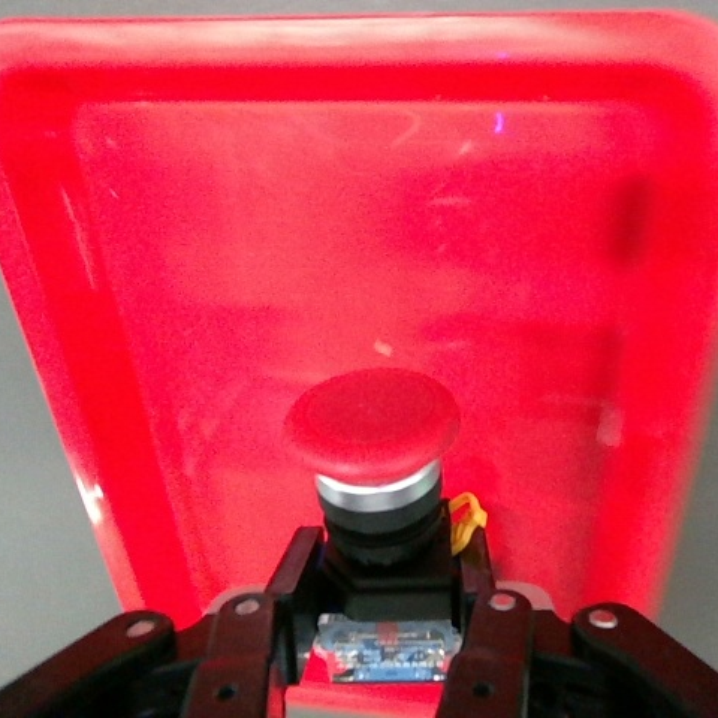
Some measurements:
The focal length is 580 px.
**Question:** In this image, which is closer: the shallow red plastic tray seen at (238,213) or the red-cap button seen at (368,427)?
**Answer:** the red-cap button

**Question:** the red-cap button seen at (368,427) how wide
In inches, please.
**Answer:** 1.4 inches

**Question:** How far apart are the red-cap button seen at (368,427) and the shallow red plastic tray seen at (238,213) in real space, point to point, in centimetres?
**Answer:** 14.1 centimetres

